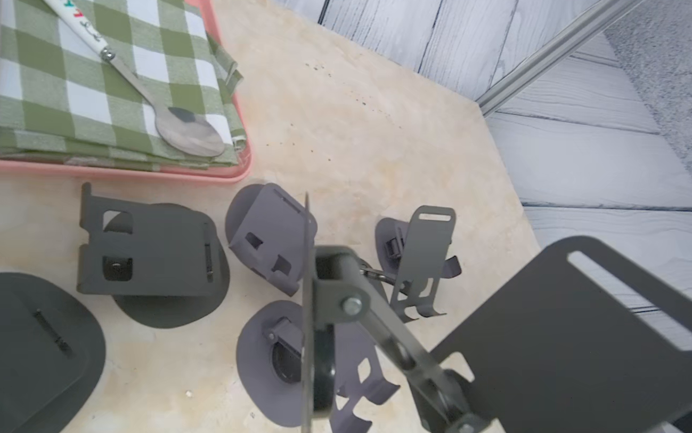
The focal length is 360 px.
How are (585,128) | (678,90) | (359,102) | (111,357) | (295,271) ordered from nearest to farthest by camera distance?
(111,357)
(295,271)
(359,102)
(678,90)
(585,128)

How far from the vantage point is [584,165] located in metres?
0.71

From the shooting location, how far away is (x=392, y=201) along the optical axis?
17.53 inches

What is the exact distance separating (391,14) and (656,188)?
1.606 feet

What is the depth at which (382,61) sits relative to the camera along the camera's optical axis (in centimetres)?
59.7

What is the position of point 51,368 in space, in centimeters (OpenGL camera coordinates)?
(-14.0, -6.7, -14.6)

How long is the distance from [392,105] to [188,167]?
36.9 centimetres

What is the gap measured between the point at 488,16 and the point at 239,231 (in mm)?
596

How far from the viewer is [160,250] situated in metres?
0.21

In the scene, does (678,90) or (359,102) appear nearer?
(359,102)

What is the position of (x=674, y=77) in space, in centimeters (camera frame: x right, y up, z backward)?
(50.0, 19.7, -66.0)

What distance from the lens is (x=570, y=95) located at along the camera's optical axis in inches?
29.33

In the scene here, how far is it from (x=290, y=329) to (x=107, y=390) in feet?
0.39

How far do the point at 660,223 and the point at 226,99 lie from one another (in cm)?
68.4

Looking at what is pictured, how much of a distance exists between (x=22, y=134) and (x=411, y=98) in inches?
20.93

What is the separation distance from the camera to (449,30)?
646 mm

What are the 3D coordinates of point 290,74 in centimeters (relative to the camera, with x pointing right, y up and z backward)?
(-6.6, 14.7, -41.4)

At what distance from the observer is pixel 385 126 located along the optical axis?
0.52m

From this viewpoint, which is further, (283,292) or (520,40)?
(520,40)

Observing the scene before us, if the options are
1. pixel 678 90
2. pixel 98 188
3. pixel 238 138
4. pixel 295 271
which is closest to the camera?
pixel 98 188

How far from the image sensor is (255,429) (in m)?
0.22

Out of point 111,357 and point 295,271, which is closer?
point 111,357

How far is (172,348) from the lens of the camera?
20.2 cm
